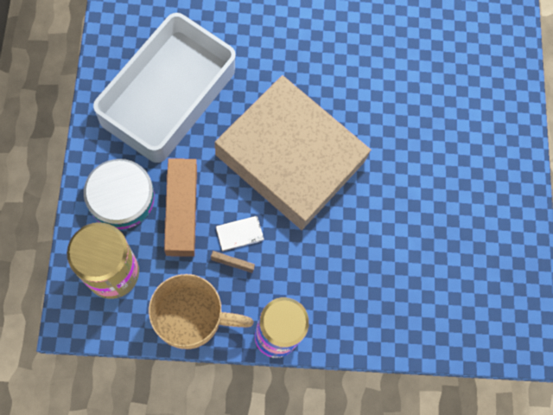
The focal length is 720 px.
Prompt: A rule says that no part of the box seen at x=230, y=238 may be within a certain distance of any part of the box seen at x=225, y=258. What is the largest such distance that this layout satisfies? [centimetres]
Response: 0.8

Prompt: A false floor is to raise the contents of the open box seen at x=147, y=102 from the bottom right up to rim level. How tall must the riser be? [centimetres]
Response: 4.1

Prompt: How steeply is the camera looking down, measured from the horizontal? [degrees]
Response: 73

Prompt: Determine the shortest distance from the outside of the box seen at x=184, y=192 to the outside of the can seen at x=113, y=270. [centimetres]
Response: 3.6

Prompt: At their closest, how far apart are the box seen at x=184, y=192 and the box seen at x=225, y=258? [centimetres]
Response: 2.1

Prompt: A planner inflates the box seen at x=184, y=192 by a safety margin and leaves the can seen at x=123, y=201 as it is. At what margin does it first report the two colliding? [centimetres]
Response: 1.8

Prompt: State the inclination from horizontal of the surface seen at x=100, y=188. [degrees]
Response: 0

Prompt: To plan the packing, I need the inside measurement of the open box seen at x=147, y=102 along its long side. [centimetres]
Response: 16.9

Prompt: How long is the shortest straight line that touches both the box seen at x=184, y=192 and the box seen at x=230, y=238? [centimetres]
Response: 2.6

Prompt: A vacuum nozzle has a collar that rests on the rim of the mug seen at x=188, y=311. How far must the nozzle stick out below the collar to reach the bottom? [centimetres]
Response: 6.3

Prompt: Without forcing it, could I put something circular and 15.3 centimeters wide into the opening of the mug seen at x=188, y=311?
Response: No

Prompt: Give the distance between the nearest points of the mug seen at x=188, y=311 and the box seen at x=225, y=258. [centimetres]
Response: 3.8

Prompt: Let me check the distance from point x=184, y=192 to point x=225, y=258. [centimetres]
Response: 9.8

